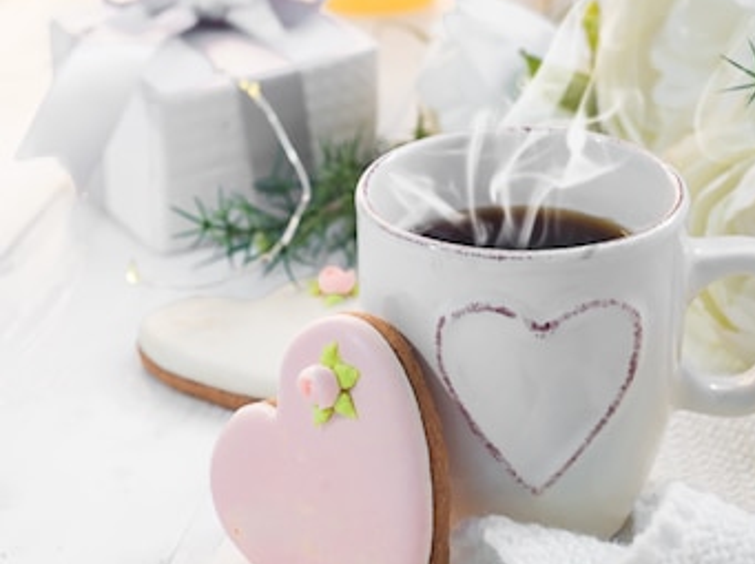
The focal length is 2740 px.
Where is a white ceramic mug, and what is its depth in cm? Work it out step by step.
Position in the image: (556, 319)
Endpoints: (388, 151), (667, 421)
Apparent span = √((667 - 388)² + (421 - 151)²) = 388 px
Real span ≈ 10.7 cm
Distance from the camera = focal length × real span / apparent span = 2740 × 10.7 / 388 = 75.6 cm
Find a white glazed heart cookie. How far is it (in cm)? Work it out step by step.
Position in the image: (238, 337)
Endpoints: (149, 370), (355, 293)
Apparent span = √((355 - 149)² + (370 - 293)²) = 220 px
Real span ≈ 7.0 cm
Distance from the camera = focal length × real span / apparent span = 2740 × 7.0 / 220 = 87.2 cm
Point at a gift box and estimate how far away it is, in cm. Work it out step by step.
Position in the image: (198, 96)
Endpoints: (25, 144), (375, 47)
Apparent span = √((375 - 25)² + (144 - 47)²) = 363 px
Real span ≈ 13.0 cm
Distance from the camera = focal length × real span / apparent span = 2740 × 13.0 / 363 = 98.1 cm
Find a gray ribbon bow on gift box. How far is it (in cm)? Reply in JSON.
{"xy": [145, 36], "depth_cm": 98.9}
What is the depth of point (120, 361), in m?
0.887
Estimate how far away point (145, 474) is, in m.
0.821
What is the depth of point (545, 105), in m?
0.885
